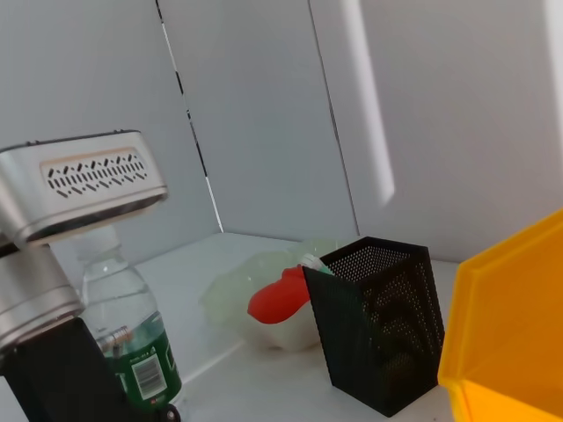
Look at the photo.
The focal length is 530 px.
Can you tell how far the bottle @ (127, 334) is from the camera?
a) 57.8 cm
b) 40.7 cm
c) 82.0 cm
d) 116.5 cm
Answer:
b
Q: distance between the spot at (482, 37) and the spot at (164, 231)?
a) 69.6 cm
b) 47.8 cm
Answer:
a
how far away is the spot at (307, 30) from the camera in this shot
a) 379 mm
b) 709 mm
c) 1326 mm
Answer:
b
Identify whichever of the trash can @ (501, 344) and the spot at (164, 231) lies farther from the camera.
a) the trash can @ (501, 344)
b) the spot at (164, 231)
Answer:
b
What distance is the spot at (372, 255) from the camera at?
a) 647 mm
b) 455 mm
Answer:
b
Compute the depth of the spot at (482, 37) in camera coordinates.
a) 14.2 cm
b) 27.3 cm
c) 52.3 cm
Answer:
c
